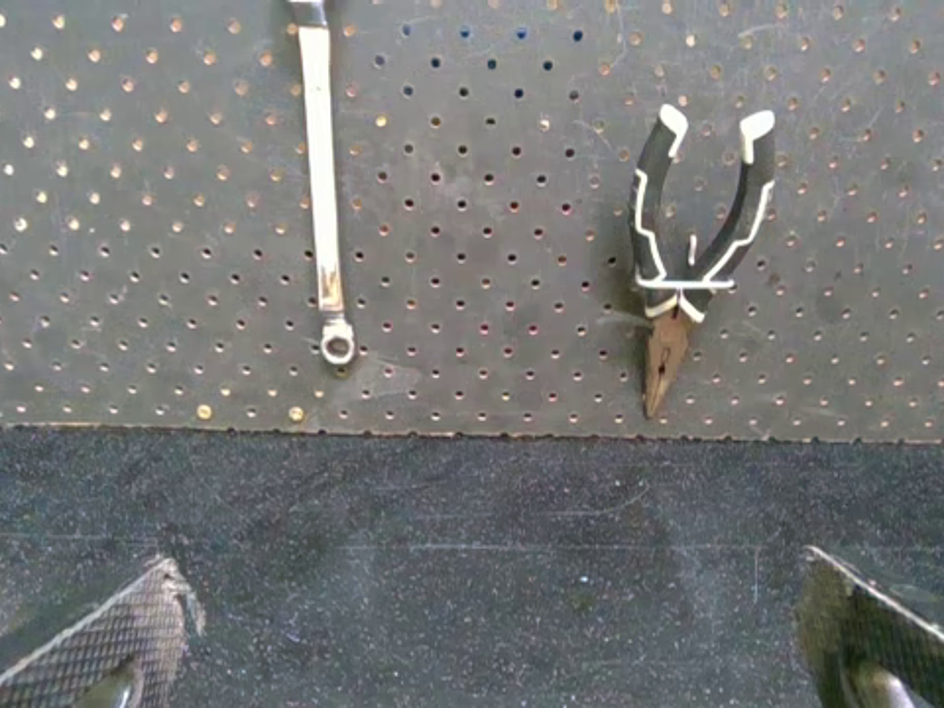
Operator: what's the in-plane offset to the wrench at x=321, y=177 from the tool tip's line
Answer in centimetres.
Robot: left 9.0 and up 1.3
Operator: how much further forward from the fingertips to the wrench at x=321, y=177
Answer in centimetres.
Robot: 24.0
